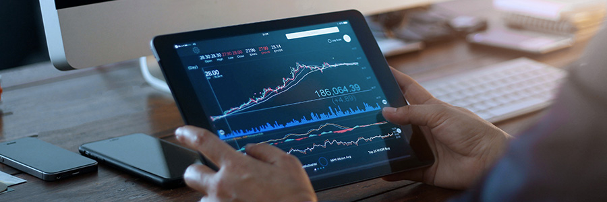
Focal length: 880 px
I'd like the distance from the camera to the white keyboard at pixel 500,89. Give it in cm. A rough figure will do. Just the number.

111

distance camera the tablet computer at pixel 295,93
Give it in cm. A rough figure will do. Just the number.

86

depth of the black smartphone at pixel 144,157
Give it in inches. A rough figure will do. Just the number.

36

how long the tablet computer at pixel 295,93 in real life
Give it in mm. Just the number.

289

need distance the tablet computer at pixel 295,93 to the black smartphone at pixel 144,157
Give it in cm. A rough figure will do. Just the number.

18

